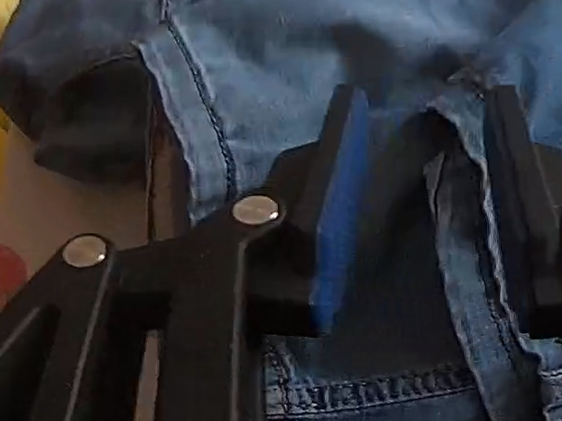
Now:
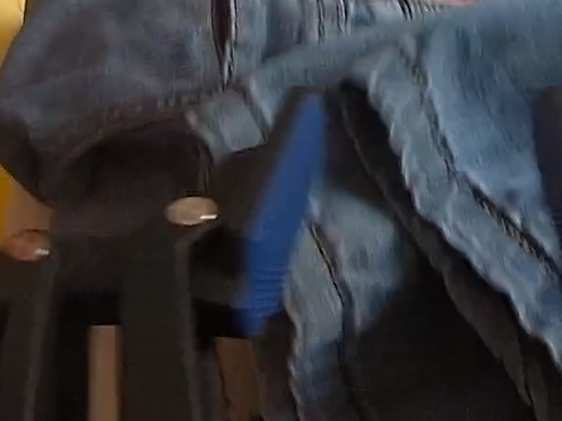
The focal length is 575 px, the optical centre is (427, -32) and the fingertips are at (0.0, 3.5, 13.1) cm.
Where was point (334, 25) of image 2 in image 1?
out of view
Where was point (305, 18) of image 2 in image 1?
out of view
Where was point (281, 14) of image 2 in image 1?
out of view
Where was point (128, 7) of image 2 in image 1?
out of view
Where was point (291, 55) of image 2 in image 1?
out of view
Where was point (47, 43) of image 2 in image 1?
[38, 12]
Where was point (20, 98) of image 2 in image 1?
[21, 49]
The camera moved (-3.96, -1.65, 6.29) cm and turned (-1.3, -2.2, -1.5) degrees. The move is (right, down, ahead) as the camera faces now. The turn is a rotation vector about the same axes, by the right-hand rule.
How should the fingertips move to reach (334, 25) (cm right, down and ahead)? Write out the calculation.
Same point in image 1: out of view, so can't triangulate
Depth by eye: about 15.9 cm
Right of the camera = (x - centre x) * depth / focal length = (334 - 427) * 15.9 / 575 = -2.6 cm
Down from the camera = (y - centre y) * depth / focal length = (25 - (-32)) * 15.9 / 575 = 1.6 cm
Offset = (right, down, depth) - fingertips = (-2.6, 1.6, 15.9) - (0.0, 3.5, 13.1) = (-2.6, -1.9, 2.8) cm
If I closed now, would that point be between the fingertips? no
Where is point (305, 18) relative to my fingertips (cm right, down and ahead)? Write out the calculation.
Same point in image 1: out of view, so can't triangulate
Depth by eye: about 15.6 cm
Right of the camera = (x - centre x) * depth / focal length = (305 - 427) * 15.6 / 575 = -3.3 cm
Down from the camera = (y - centre y) * depth / focal length = (18 - (-32)) * 15.6 / 575 = 1.4 cm
Offset = (right, down, depth) - fingertips = (-3.3, 1.4, 15.6) - (0.0, 3.5, 13.1) = (-3.3, -2.1, 2.5) cm
If I closed now, would that point be between the fingertips? no
